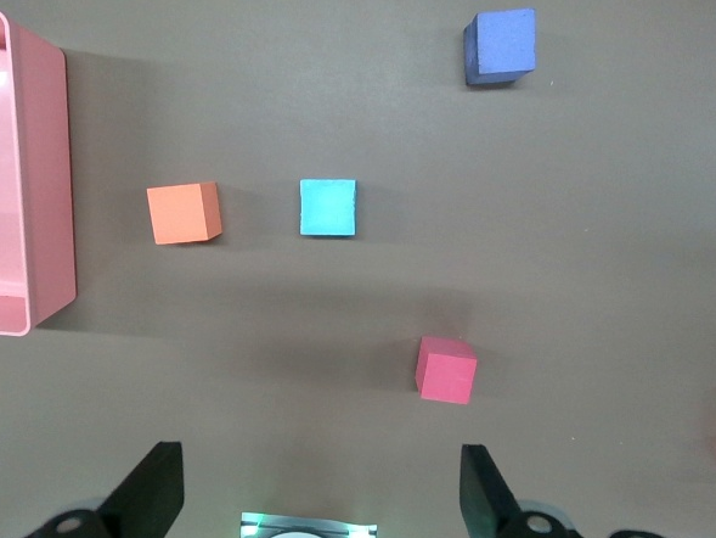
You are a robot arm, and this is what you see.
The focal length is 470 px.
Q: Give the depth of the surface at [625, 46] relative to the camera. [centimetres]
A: The camera is 54.0 centimetres from the surface at [625, 46].
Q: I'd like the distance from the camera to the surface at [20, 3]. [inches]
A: It's about 20.8 inches away.
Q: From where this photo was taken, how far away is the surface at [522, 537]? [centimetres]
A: It's roughly 10.0 centimetres from the lens.
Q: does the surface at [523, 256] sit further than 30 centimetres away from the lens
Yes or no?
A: Yes.
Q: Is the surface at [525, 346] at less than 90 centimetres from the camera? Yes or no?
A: Yes.
